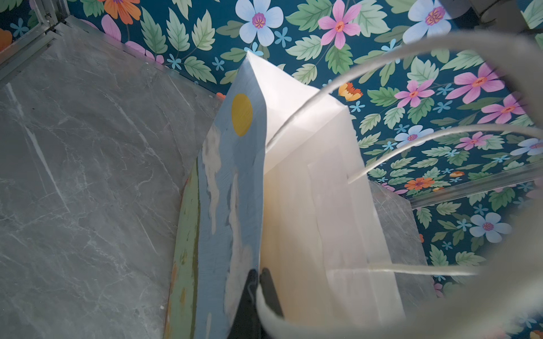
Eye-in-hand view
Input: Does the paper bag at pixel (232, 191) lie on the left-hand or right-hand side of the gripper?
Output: Left, I think.
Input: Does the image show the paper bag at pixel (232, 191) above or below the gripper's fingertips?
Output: In the image, the paper bag at pixel (232, 191) is above the gripper's fingertips.
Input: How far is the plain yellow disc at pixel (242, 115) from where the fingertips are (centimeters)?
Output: Roughly 10.6 centimeters.
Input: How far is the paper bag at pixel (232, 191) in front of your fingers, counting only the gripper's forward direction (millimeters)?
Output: Roughly 54 millimeters.
